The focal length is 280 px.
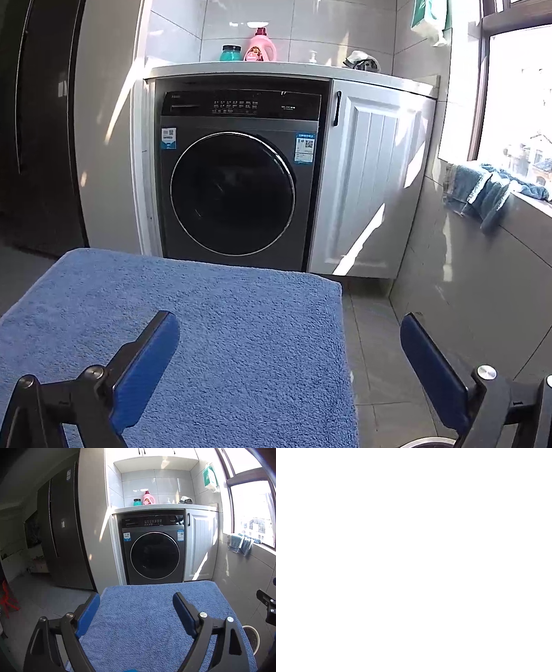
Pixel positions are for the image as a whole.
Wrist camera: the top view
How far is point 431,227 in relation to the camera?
0.894 m

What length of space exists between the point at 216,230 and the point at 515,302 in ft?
3.318

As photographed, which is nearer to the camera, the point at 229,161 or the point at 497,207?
the point at 497,207

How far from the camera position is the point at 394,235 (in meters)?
1.088

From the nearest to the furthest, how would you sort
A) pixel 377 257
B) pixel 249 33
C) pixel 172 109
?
pixel 172 109
pixel 377 257
pixel 249 33

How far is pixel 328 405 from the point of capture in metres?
0.272

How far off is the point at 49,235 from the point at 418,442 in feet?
5.938

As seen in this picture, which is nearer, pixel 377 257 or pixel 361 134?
pixel 361 134

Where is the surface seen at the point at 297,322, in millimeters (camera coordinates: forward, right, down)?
(408, 32, 150)

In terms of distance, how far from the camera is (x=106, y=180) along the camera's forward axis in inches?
38.91

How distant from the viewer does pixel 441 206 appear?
0.829 m

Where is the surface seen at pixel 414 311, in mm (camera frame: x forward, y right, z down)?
(949, 529, 334)

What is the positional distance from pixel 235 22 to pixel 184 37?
1.176ft

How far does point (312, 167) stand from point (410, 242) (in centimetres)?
52.1

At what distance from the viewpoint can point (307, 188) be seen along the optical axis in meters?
1.011

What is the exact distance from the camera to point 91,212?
1.055 metres

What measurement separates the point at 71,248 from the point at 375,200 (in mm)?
1516

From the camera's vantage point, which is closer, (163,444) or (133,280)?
(163,444)

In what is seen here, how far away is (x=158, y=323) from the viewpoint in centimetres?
9.9

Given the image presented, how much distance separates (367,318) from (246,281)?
0.800 m

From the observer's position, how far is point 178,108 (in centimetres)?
93.9

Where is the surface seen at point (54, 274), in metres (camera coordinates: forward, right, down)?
(0.445, -0.469, 0.099)

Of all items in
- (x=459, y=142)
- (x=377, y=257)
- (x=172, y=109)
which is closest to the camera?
(x=459, y=142)
